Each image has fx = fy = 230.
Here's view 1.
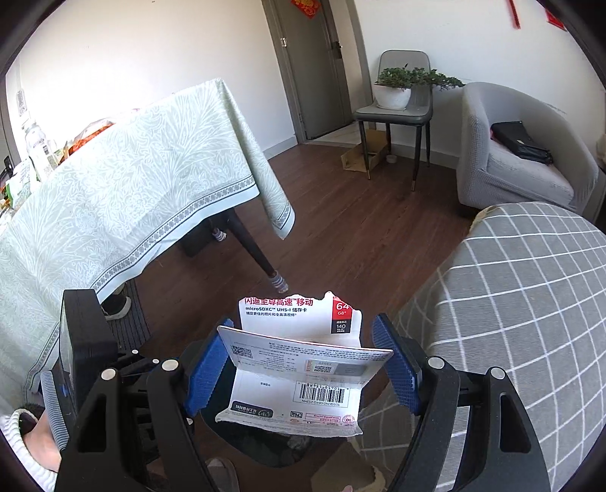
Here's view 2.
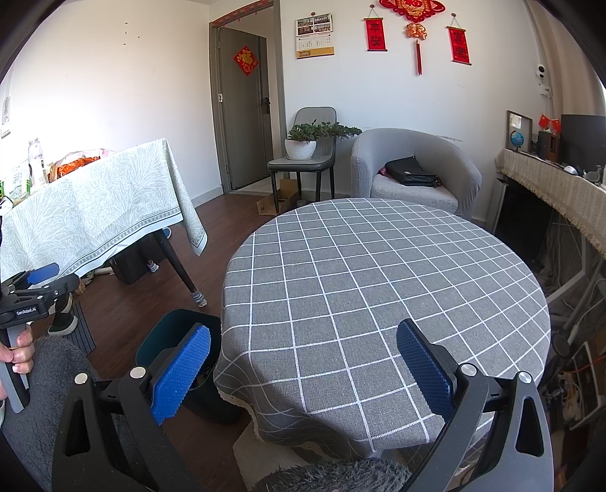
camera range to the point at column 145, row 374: 6.3 cm.
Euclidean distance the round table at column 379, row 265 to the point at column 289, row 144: 143.1 cm.
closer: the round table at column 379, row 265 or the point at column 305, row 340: The point at column 305, row 340.
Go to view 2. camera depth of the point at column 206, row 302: 99.7 cm.
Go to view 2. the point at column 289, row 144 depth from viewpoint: 147.8 cm.
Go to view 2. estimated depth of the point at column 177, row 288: 108.2 cm.
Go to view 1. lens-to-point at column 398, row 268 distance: 82.8 cm.
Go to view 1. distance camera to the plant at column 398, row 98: 98.8 cm.
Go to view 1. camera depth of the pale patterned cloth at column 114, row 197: 31.0 cm.
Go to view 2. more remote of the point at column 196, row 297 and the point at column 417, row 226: The point at column 196, row 297.
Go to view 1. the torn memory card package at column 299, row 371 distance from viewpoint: 10.8 cm.
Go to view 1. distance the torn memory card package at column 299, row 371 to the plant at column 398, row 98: 137.8 cm.
